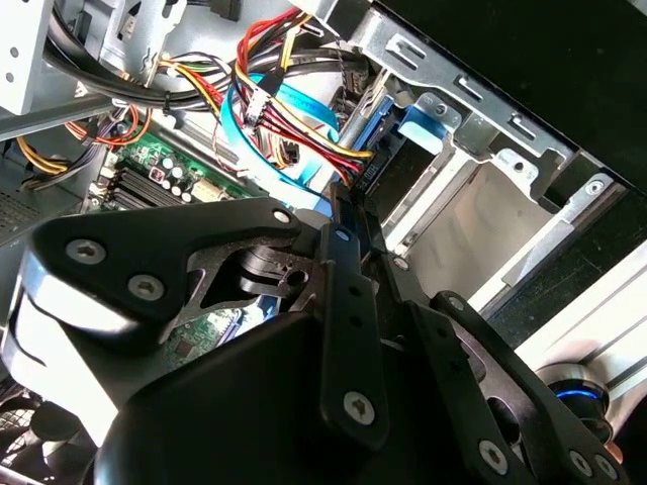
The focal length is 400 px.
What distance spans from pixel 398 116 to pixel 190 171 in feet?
0.71

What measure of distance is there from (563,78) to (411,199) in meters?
0.07

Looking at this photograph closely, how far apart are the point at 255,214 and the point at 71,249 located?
1.82 inches

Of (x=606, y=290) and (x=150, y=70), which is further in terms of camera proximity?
(x=606, y=290)

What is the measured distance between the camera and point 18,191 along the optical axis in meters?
0.32

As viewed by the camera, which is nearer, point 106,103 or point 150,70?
point 150,70

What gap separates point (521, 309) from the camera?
0.16 meters

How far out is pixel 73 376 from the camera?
0.227 feet

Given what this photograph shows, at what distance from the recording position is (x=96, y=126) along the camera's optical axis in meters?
0.28

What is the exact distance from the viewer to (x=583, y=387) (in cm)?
36.1

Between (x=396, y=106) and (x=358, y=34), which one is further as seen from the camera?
(x=396, y=106)

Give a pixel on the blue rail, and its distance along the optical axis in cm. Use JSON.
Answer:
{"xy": [375, 121], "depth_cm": 15.5}

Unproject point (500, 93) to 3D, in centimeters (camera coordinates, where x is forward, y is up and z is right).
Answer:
(12.7, 4.7, 5.7)

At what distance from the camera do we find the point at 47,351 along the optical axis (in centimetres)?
7.3

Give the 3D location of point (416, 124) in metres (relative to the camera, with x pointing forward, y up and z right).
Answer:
(0.141, 0.041, 0.033)

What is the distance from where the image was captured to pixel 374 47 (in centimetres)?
12.7

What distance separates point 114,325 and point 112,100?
9.82 inches

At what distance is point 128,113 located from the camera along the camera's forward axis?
11.72 inches
